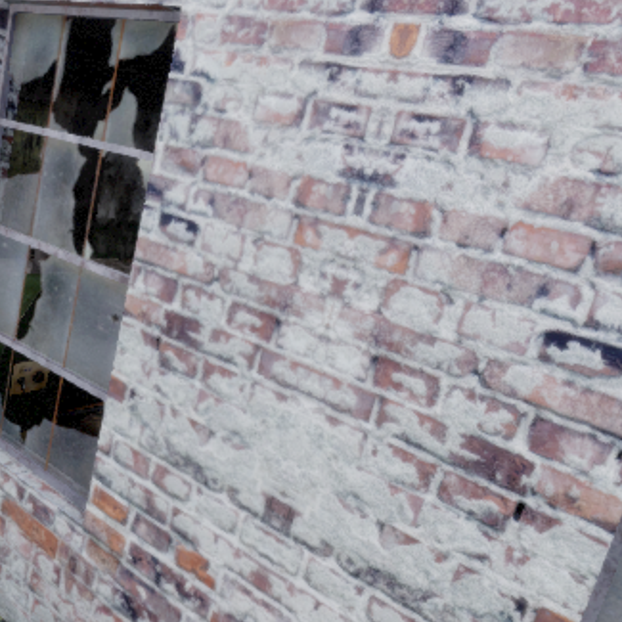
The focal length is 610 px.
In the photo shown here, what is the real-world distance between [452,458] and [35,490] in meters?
2.84

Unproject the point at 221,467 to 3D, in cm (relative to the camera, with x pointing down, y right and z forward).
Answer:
(83, -49, 324)

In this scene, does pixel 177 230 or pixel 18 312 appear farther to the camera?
pixel 18 312

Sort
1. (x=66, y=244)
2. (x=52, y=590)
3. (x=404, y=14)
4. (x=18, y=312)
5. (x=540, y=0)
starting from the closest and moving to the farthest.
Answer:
1. (x=540, y=0)
2. (x=404, y=14)
3. (x=52, y=590)
4. (x=18, y=312)
5. (x=66, y=244)

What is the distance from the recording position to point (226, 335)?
3170 millimetres

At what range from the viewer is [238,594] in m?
3.25

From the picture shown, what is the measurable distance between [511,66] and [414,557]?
6.76 ft

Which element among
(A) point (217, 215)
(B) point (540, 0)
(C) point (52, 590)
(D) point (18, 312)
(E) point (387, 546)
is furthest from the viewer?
(D) point (18, 312)

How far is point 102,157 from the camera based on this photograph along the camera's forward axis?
8.20 metres

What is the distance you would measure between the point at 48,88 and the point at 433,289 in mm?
14134

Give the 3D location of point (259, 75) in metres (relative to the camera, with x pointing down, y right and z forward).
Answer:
(-1.16, -0.27, 2.98)

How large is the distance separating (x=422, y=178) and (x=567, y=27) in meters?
0.73

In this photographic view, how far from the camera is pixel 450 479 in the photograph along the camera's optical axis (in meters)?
2.70

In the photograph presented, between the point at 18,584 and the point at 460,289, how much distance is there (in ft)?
12.1

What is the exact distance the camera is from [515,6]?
2453mm

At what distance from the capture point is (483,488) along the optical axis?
8.67 ft

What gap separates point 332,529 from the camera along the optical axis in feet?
9.74

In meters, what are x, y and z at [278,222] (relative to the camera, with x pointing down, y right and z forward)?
(-0.43, -0.17, 2.98)

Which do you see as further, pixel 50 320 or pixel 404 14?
pixel 50 320

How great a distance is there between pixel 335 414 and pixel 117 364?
56.0 inches

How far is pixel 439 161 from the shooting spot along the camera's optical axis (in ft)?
8.60

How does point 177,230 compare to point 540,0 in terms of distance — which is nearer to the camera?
point 540,0

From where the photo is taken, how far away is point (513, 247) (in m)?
2.52
